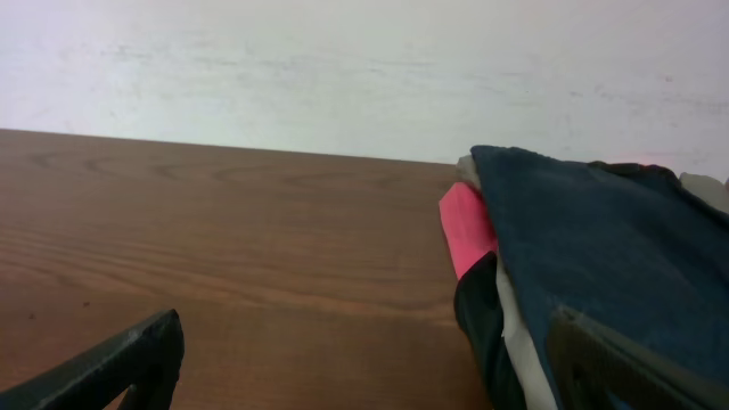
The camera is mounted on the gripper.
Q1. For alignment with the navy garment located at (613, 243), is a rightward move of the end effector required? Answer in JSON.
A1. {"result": true}

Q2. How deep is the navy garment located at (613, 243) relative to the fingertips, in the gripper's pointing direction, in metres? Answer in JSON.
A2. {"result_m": 0.239}

